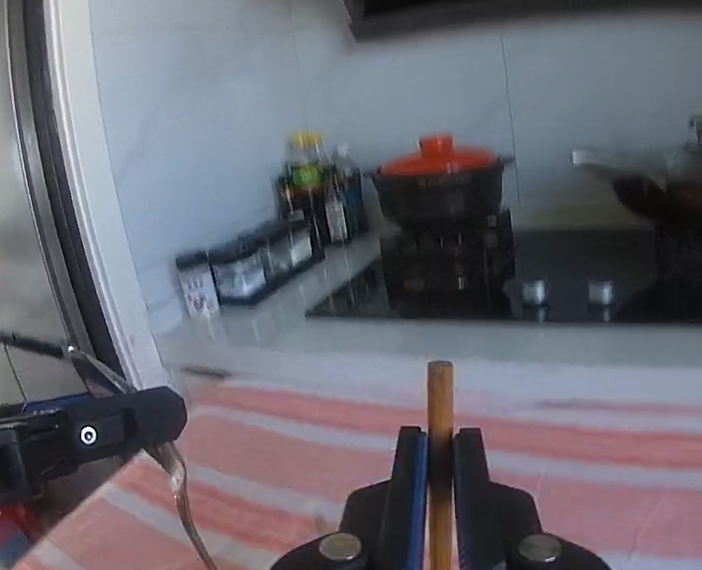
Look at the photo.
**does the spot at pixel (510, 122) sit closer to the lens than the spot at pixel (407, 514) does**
No

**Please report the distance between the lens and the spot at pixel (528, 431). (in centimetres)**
It's about 51.6 cm away.

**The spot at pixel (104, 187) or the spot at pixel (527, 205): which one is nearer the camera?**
The spot at pixel (104, 187) is the nearer one.

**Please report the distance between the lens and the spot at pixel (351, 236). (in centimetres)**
About 115.9 cm from the camera.

